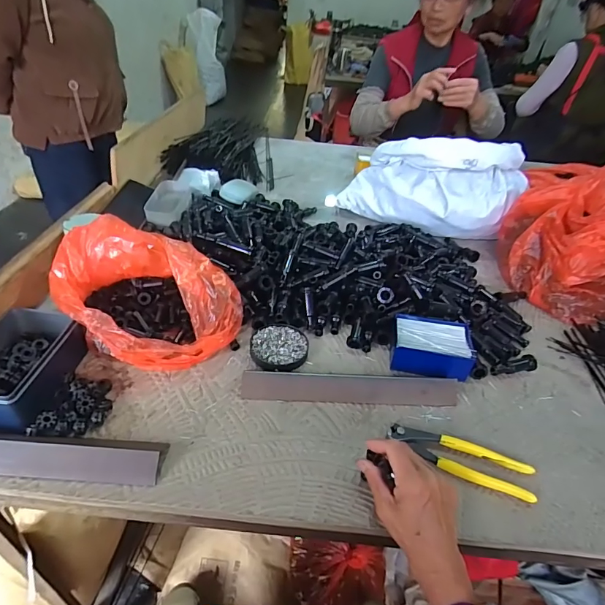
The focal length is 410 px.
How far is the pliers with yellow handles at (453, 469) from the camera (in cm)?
46.8
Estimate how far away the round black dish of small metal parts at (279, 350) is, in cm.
59.1
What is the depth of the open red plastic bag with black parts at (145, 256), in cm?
55.8
